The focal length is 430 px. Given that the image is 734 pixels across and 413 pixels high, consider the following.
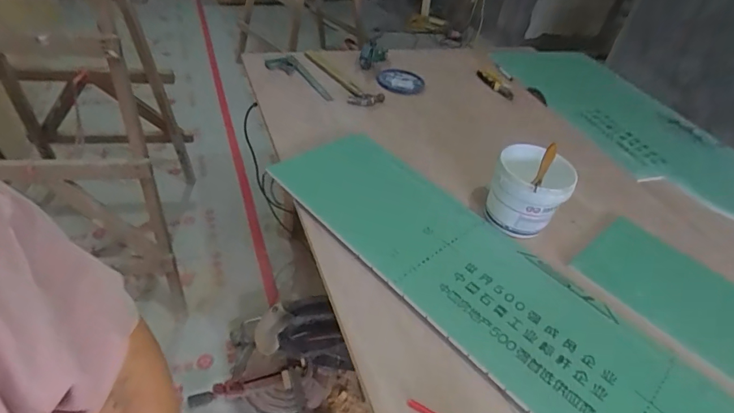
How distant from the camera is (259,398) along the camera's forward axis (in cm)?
128.0

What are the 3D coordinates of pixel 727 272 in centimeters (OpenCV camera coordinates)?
(77.8, 14.2, 92.1)

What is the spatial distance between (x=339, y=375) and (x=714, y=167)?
130.0cm

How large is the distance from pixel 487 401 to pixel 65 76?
5.366 ft

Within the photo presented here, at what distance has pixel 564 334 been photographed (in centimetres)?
72.0

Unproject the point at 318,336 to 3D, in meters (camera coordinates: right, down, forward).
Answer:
(-0.124, 0.333, 1.090)

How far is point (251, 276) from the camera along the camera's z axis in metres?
1.640

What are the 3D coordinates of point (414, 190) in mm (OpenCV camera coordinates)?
(108, -37, 972)

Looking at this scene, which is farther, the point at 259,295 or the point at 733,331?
the point at 259,295

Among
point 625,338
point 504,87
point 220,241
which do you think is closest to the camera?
point 625,338

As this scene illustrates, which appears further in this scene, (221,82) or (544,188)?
(221,82)

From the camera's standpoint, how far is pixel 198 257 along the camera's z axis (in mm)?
1683

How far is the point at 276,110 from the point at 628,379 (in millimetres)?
1026

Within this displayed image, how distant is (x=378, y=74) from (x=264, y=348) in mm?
915

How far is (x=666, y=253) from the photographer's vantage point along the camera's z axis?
900 mm

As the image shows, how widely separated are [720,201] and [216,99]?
7.879ft

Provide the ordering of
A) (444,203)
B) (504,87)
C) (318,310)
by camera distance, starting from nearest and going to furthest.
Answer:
(444,203) < (318,310) < (504,87)

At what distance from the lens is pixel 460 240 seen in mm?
860

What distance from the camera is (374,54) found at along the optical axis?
1.474 m

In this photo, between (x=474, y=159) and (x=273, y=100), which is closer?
(x=273, y=100)

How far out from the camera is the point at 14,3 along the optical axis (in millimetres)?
1247

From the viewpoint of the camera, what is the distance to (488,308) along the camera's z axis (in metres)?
0.750

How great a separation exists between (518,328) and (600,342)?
0.141 meters
